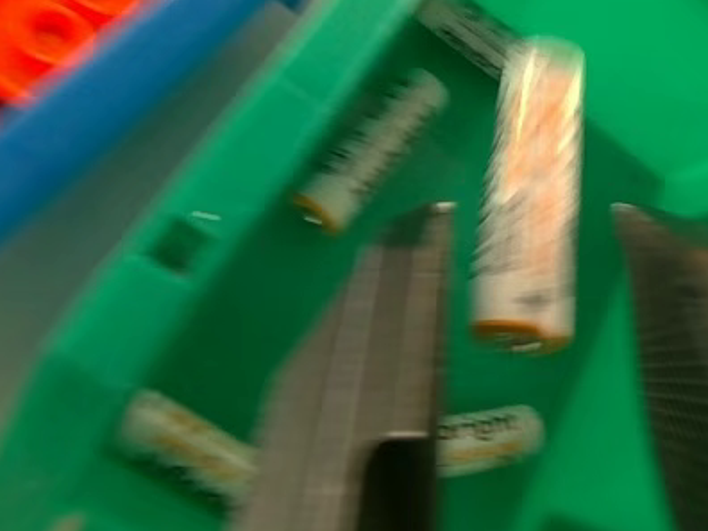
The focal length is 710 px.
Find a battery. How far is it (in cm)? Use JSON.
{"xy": [358, 165], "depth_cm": 17.1}
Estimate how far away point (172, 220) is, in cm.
9.3
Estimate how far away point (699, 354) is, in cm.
6.7
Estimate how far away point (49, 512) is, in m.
0.08
